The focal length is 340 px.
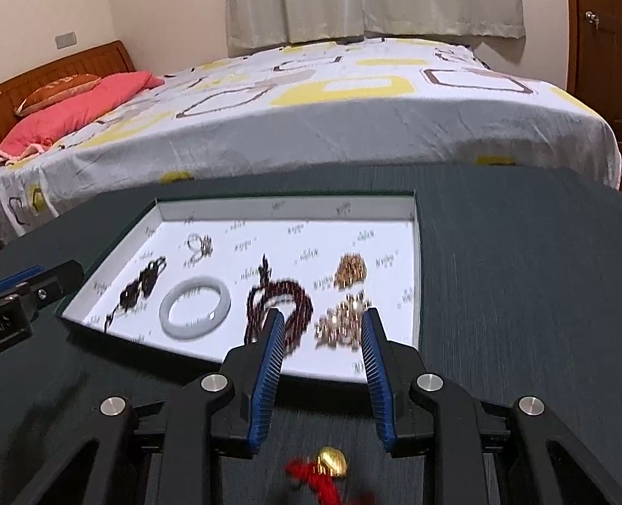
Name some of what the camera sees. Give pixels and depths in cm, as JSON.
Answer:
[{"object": "red tassel", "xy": [328, 494], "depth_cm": 14.7}, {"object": "tray", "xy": [323, 238], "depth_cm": 34.2}]

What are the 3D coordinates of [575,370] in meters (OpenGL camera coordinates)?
(0.188, -0.088, -0.177)

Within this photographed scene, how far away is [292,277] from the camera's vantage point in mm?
303

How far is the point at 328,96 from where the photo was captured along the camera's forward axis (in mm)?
535

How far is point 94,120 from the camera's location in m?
1.115

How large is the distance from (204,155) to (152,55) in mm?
1873

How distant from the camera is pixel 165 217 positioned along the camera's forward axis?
422 millimetres

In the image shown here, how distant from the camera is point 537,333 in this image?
21.1 cm

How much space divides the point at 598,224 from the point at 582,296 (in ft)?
0.451

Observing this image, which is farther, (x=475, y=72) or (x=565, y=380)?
(x=475, y=72)

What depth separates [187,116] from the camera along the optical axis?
65.8 cm

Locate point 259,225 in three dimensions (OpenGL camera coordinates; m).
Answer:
(-0.059, 0.031, -0.379)

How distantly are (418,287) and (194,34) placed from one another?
214.1 cm

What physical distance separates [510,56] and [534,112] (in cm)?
154.3

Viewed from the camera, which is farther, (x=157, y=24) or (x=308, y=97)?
(x=157, y=24)

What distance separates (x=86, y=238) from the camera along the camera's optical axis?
0.459 meters

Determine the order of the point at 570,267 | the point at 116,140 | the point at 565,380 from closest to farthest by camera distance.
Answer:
the point at 565,380 → the point at 570,267 → the point at 116,140

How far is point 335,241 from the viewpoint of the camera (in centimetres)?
33.3
